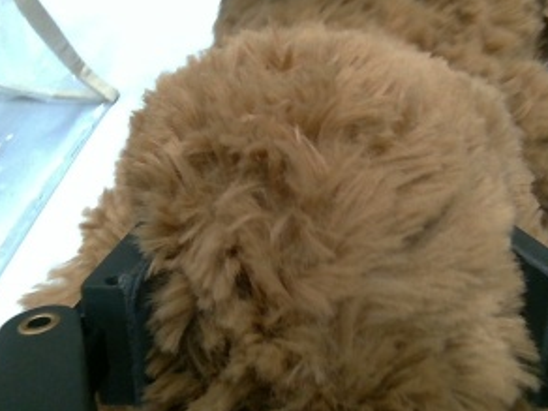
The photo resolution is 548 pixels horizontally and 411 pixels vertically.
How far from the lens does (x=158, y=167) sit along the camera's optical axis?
0.258ft

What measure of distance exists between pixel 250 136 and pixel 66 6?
381mm

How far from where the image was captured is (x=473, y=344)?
0.07m

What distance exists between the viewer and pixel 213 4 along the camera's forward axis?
33.0cm

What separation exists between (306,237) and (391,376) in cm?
2.6

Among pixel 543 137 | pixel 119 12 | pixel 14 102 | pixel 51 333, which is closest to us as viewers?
pixel 51 333

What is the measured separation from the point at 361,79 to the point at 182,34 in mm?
276

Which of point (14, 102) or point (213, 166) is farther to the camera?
point (14, 102)

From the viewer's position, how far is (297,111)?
0.07 m

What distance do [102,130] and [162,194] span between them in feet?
0.71

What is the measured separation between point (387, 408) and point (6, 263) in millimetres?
225

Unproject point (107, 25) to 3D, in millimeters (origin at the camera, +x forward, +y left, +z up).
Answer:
(339, 137, 149)

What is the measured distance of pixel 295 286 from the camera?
6.7cm

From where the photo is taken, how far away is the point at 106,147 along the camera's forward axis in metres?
0.26

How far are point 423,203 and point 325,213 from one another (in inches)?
0.65

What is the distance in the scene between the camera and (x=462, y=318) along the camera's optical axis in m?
0.07

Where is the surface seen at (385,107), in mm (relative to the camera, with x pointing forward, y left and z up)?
(73, -20, 18)

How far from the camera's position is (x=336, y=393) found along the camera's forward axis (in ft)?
0.21

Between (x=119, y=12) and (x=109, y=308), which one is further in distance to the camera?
(x=119, y=12)

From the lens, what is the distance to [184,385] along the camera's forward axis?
7.3 centimetres

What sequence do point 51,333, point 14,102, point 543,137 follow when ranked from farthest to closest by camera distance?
point 14,102 → point 543,137 → point 51,333

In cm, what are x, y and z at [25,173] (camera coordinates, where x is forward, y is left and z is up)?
(25.6, 15.5, 2.0)

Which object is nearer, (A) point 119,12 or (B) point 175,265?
(B) point 175,265
